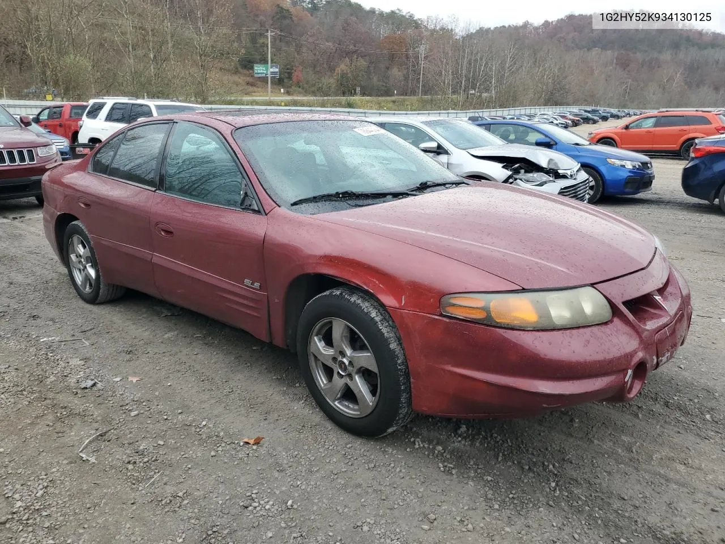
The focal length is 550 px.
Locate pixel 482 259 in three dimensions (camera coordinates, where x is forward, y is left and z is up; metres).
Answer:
(2.42, -0.53, 0.06)

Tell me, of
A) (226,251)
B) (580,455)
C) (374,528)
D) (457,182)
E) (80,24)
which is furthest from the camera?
(80,24)

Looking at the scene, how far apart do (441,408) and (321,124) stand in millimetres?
2173

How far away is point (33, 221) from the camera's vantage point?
27.0 feet

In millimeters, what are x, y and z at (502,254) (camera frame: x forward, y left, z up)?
(2451, -621, 79)

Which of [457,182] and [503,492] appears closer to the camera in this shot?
[503,492]

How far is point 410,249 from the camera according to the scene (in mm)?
2529

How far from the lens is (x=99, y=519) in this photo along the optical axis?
2.27 meters

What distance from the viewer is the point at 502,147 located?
8484mm

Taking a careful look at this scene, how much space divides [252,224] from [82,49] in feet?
122

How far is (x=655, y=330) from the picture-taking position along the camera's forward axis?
2451 millimetres

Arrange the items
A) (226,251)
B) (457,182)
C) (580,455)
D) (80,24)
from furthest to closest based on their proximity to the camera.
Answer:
1. (80,24)
2. (457,182)
3. (226,251)
4. (580,455)

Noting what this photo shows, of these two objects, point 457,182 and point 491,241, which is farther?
point 457,182

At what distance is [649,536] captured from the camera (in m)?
2.14

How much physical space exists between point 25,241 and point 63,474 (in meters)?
5.46

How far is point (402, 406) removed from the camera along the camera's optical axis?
253 cm

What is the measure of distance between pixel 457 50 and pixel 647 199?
195ft

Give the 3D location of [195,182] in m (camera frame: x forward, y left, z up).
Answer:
(3.58, 1.08, 0.58)

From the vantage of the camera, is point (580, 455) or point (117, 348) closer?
point (580, 455)

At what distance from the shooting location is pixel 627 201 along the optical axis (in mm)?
10516

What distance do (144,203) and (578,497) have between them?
319cm

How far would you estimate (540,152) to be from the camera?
8234 millimetres

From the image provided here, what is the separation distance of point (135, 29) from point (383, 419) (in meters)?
37.0
